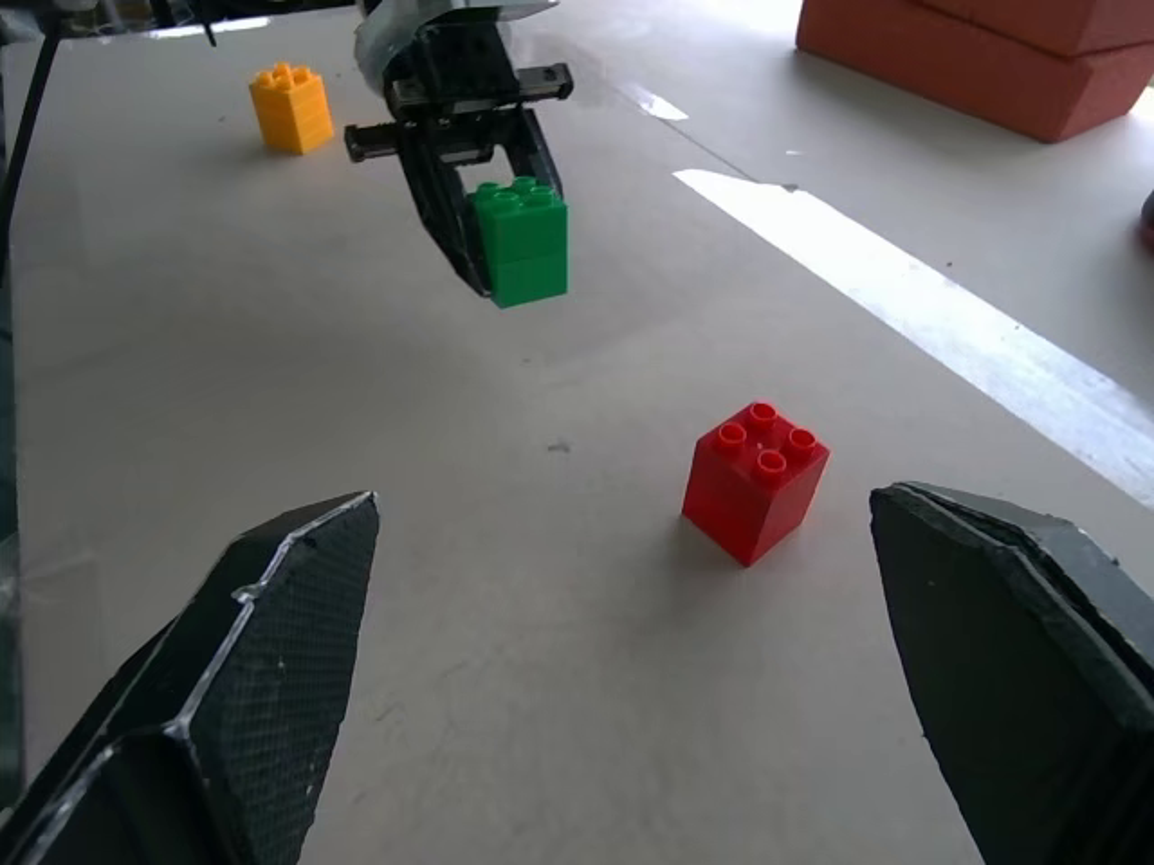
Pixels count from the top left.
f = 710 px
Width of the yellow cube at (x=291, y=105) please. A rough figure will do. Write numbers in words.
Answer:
four centimetres
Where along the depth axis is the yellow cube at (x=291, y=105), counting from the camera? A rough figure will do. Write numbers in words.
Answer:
forty-one centimetres
